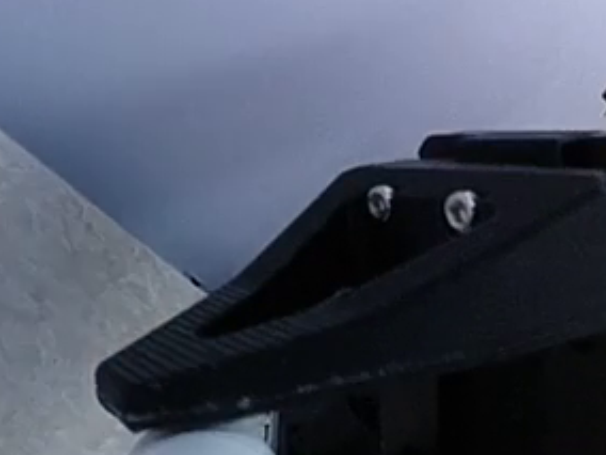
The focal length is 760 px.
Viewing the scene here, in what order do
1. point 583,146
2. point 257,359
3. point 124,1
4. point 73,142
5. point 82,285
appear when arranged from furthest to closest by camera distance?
point 73,142 > point 124,1 > point 82,285 > point 583,146 > point 257,359

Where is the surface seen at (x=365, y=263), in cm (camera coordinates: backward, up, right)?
(-14.2, -0.7, 1.2)

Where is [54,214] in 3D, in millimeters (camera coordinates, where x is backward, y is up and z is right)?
(-570, 10, -194)

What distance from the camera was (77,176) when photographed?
703 millimetres

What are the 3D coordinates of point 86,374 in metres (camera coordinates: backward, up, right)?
(-0.452, -0.093, -0.134)

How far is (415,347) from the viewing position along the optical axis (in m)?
0.10

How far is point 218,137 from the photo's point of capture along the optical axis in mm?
694

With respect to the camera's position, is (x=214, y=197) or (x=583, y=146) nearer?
(x=583, y=146)

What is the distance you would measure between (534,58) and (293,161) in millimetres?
247

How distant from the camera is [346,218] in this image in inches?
5.56

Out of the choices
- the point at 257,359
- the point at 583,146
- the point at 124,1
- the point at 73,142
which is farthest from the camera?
the point at 73,142

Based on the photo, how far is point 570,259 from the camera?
4.24 inches

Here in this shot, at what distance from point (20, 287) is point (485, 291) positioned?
0.42 metres

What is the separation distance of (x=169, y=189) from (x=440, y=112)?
0.871 ft

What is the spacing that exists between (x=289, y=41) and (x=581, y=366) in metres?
0.57

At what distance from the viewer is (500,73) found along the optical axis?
676mm

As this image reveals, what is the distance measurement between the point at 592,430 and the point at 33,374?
1.188 feet

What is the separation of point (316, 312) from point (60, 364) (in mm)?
375

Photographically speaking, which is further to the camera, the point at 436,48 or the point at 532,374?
the point at 436,48

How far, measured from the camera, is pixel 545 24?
66.0cm

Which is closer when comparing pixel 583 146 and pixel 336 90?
pixel 583 146

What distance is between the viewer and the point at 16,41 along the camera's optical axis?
0.66 m

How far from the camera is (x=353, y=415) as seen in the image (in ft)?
1.77
